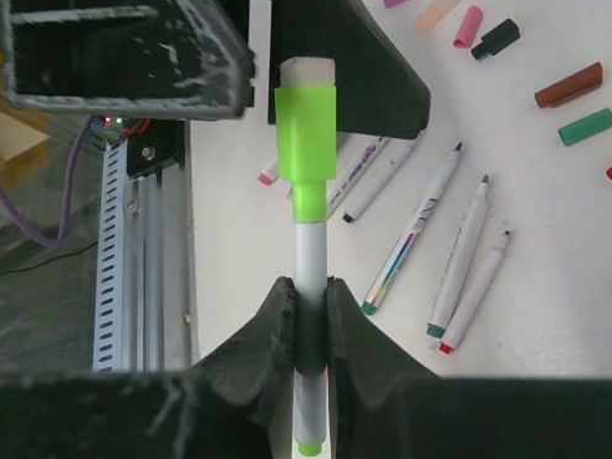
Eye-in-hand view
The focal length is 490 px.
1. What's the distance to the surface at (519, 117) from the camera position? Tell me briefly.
About 32.4 cm.
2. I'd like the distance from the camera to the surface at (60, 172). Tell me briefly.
Estimated at 58.9 cm.
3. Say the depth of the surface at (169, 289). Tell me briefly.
Somewhere near 43.4 cm.
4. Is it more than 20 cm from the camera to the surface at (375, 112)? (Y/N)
N
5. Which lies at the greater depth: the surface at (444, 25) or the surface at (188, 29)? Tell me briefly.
The surface at (444, 25) sits farther back.
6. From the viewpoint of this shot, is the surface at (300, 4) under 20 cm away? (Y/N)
Y
